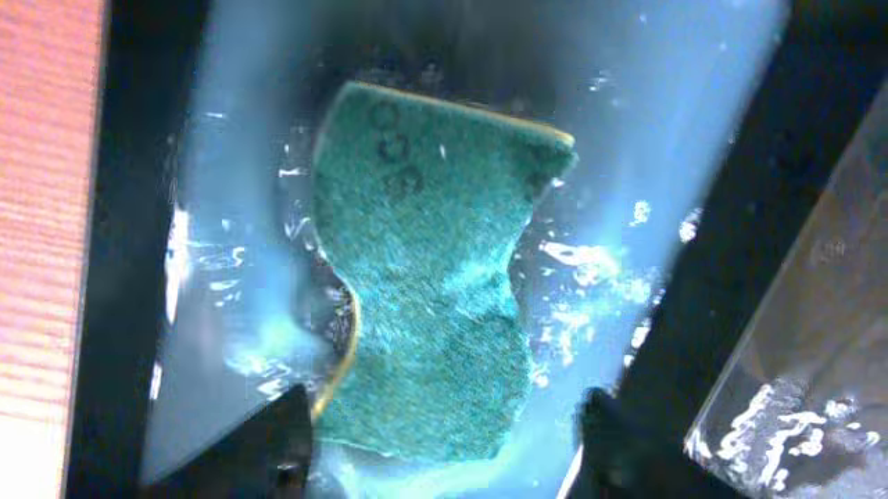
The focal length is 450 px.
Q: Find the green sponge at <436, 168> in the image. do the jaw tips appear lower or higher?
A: Lower.
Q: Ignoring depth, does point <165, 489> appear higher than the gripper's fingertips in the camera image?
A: No.
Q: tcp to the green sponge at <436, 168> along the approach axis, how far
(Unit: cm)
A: Around 5.0 cm.
